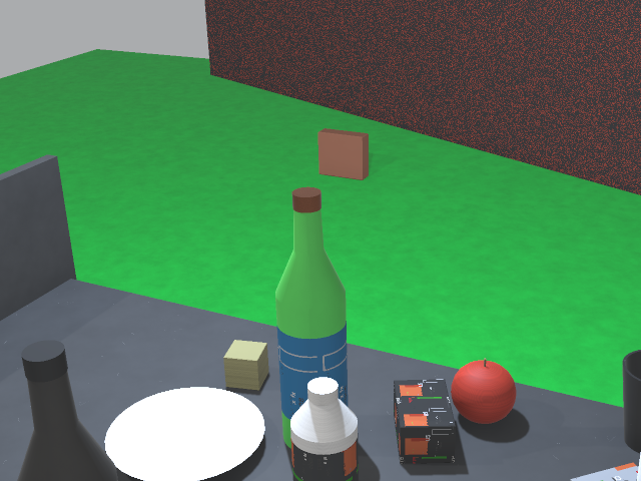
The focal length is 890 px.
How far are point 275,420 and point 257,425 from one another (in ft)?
0.133

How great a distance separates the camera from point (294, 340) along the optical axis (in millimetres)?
941

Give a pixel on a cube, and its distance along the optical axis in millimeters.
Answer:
[246,365], 1106 millimeters

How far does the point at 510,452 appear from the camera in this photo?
38.99 inches

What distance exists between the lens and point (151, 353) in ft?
3.964

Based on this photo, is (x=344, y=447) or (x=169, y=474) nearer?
(x=344, y=447)

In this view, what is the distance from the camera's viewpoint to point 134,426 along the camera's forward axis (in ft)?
3.401

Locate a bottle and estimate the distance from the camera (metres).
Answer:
[309,312], 0.922 metres

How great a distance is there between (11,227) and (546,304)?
6.361 ft

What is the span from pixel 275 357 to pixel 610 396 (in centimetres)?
144.6

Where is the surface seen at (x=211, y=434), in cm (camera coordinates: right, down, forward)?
(-12.6, 22.6, 102.9)

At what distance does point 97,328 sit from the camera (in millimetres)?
1277

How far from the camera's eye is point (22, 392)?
1129mm

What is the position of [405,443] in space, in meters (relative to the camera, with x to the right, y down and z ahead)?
(0.092, 0.221, 0.965)

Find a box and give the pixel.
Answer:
(424, 422)

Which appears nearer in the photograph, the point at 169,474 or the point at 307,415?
the point at 307,415

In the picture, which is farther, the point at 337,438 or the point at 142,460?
the point at 142,460

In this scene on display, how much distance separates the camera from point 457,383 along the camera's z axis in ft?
3.368

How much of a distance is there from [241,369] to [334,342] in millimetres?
206

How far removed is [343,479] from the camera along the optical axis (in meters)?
0.879
